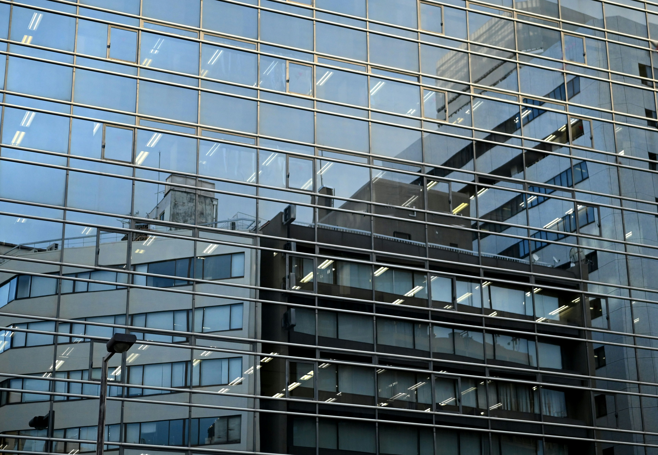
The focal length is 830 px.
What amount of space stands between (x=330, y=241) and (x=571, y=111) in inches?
503

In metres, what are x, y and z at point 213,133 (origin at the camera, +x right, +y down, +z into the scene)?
(-4.06, -3.31, 29.25)

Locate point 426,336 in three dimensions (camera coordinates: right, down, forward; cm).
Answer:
(351, 391, 2981)

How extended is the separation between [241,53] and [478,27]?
35.0 ft

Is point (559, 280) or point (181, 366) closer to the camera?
point (181, 366)

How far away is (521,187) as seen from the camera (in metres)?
33.2

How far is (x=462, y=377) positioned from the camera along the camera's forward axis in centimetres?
2981

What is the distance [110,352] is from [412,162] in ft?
52.1

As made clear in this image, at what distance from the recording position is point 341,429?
27.7m

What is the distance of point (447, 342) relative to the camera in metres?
30.1

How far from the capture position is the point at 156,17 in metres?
29.7

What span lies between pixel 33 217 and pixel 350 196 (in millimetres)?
11073

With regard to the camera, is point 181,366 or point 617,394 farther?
point 617,394

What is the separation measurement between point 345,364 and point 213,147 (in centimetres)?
885

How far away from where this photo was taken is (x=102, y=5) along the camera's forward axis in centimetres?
2912

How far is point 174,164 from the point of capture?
28.5 meters

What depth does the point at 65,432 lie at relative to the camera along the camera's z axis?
25.0 m

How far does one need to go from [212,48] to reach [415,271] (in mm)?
11047

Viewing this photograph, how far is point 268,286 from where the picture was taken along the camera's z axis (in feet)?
93.2

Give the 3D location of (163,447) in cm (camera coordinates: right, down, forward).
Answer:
(-511, 679, 2559)
